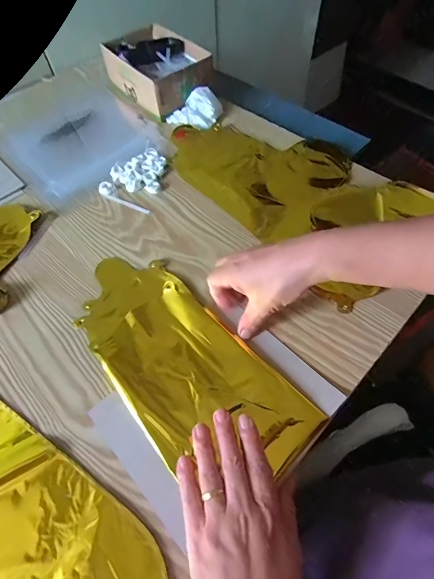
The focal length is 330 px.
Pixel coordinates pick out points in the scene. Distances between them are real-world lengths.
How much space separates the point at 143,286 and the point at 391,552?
0.343 m

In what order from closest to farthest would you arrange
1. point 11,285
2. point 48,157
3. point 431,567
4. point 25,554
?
point 431,567 < point 25,554 < point 11,285 < point 48,157

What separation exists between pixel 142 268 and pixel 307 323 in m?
0.213

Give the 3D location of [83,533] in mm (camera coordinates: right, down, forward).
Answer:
(-111, 202, 277)

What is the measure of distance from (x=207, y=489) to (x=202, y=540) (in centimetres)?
3.3

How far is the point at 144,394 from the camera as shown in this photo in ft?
1.093

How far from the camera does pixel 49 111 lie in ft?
2.000

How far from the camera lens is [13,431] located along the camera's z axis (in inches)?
12.75

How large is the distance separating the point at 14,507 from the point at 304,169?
518 millimetres

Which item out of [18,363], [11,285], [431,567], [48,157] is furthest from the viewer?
[48,157]

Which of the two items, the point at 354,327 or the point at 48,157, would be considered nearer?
the point at 354,327

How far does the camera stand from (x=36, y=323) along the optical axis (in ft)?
1.281

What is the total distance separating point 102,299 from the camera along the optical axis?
1.314ft

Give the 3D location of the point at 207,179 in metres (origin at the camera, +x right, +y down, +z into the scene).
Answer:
(-0.014, -0.163, 0.498)

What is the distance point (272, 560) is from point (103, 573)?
13.4 cm

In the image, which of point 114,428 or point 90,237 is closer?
point 114,428

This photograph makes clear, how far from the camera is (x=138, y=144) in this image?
0.563 m

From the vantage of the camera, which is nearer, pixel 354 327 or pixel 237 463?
pixel 237 463

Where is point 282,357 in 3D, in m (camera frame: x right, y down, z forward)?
(0.068, 0.071, 0.350)

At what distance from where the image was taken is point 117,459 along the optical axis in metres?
0.307

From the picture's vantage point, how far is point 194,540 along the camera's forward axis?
0.257 m

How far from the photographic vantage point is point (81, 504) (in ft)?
0.944

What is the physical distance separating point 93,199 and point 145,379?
0.297 m
